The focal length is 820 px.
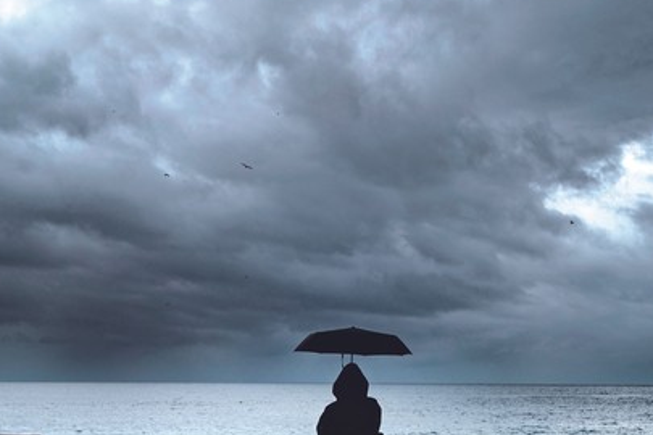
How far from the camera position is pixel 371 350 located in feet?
48.7

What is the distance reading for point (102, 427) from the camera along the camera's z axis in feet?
223

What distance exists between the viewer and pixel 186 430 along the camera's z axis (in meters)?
64.4

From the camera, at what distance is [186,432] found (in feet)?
204

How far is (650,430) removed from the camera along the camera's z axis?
66681 millimetres

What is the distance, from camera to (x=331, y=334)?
15139mm

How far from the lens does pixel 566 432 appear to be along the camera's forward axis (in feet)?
206
